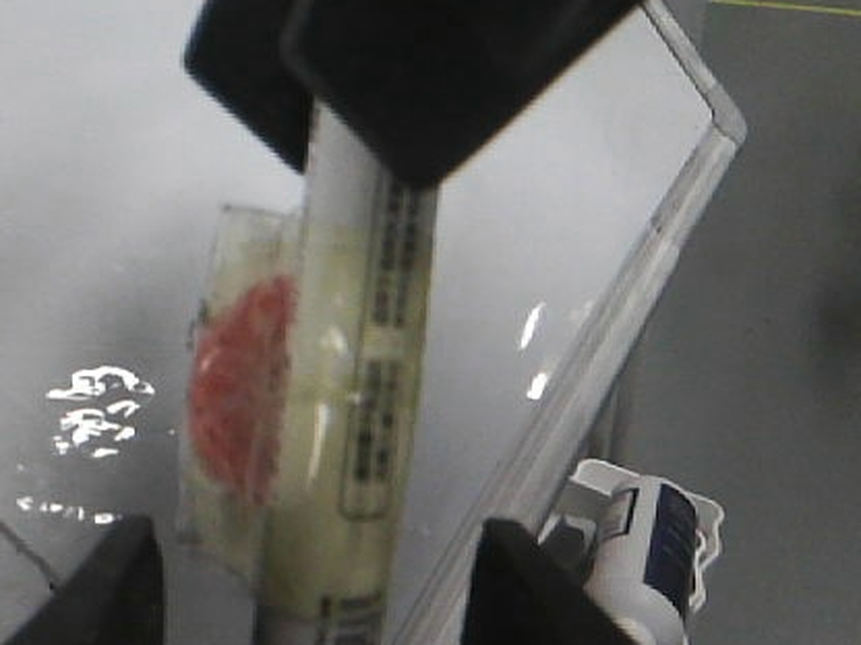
* **the marker at <348, 526> left/right from fingers (centimeters; positive means right):** 0.4
* **up/down move to align with the marker at <348, 526> (tool frame) (centimeters; use signs: + is down):** -1.2
